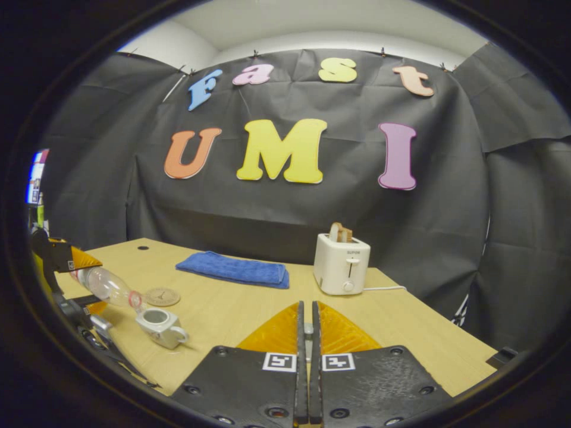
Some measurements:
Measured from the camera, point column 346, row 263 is 45 cm away.
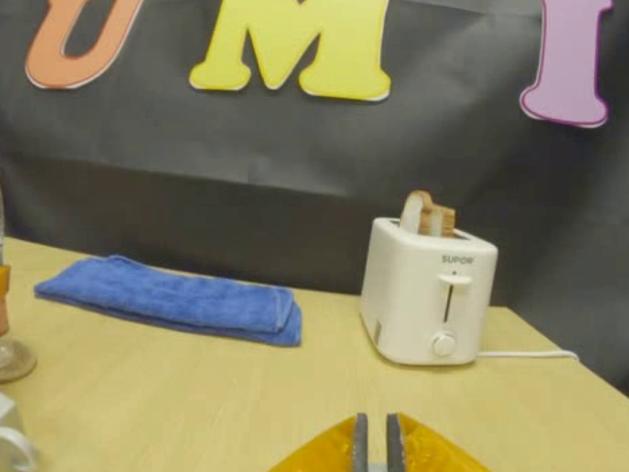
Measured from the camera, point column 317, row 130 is 66 cm away.
